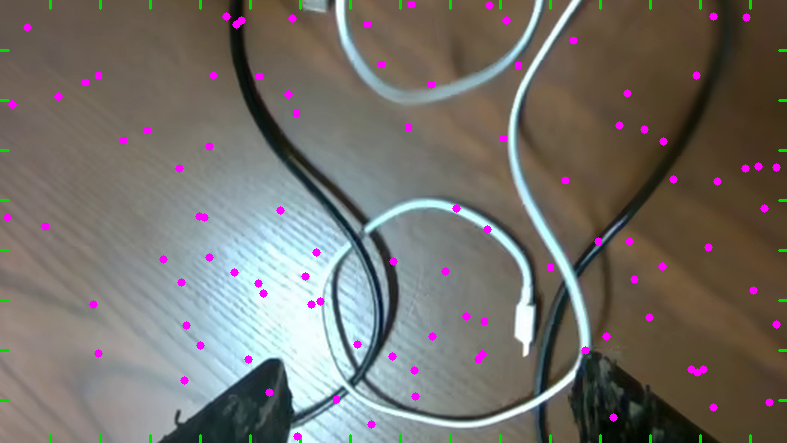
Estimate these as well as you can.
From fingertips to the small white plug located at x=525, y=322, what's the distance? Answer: ~0.137 meters.
